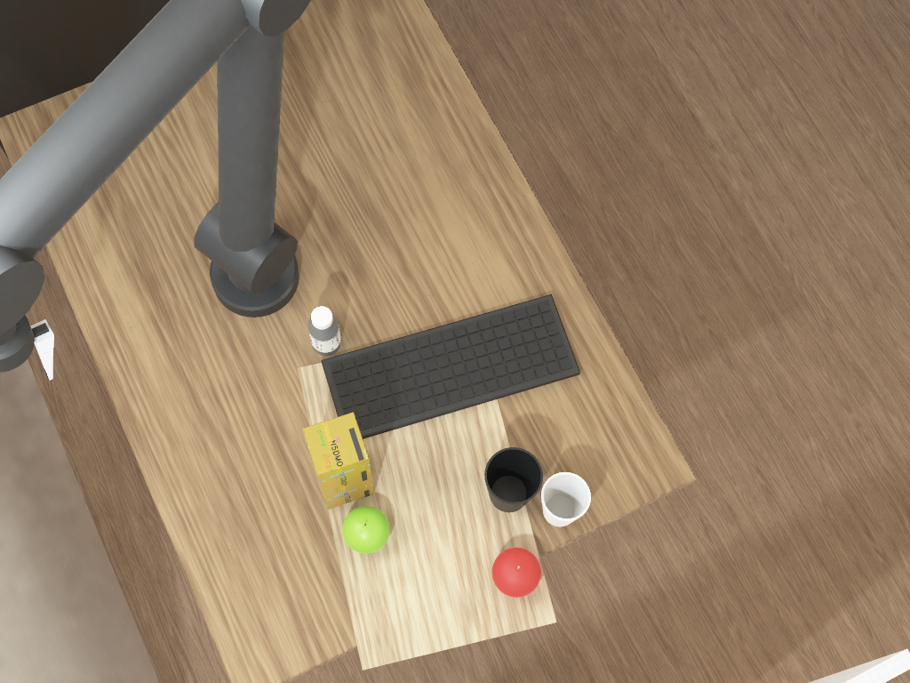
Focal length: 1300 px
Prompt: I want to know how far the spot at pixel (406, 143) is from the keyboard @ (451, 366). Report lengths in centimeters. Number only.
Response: 38

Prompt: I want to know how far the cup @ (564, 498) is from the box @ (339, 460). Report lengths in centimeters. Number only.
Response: 37

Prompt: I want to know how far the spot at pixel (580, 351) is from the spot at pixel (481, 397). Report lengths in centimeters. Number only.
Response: 17

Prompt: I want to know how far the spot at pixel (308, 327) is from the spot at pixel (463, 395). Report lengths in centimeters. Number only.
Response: 24

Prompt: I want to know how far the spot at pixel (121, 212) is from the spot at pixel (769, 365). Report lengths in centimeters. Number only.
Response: 155

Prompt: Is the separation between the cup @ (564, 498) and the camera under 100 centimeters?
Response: No

